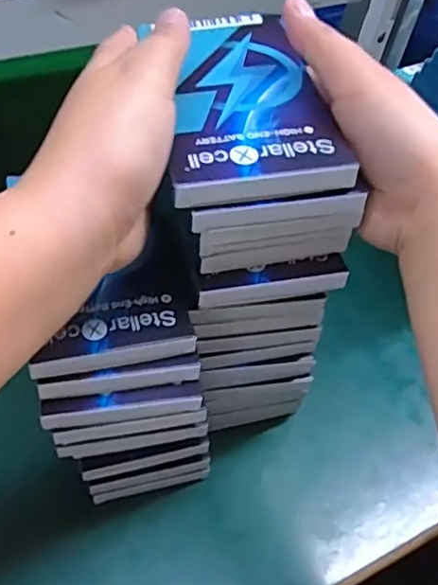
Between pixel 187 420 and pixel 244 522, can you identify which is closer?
pixel 187 420

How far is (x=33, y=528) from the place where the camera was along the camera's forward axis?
0.372 metres

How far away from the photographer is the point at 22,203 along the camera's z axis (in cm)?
20.7

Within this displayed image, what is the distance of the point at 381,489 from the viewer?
41.2 cm

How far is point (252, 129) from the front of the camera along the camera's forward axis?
26.6 centimetres

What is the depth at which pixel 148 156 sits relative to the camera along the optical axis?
0.717 ft

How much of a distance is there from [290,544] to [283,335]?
5.63 inches

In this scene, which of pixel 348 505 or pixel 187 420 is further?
pixel 348 505

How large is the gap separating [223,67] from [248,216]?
83 mm

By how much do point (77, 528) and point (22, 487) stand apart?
0.043m

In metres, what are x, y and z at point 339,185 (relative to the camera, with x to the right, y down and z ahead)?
(0.050, -0.045, 0.258)

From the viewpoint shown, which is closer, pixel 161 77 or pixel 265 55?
pixel 161 77

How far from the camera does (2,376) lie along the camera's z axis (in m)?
0.218

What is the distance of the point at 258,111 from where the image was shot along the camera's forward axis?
0.902 ft

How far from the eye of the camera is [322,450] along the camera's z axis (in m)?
0.431

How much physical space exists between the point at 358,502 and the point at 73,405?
21.9cm

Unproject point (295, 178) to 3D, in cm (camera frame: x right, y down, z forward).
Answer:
(3.1, -4.7, 25.3)

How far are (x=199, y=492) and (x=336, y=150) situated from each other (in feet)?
0.805

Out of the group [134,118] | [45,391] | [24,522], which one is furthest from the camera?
[24,522]

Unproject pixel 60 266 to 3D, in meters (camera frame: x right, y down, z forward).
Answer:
(-0.055, -0.009, 0.210)

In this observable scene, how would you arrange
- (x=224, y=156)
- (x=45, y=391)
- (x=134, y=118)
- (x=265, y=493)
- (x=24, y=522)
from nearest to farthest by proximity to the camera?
(x=134, y=118) < (x=224, y=156) < (x=45, y=391) < (x=24, y=522) < (x=265, y=493)

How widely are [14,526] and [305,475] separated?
0.629ft

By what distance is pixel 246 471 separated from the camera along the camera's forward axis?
413mm
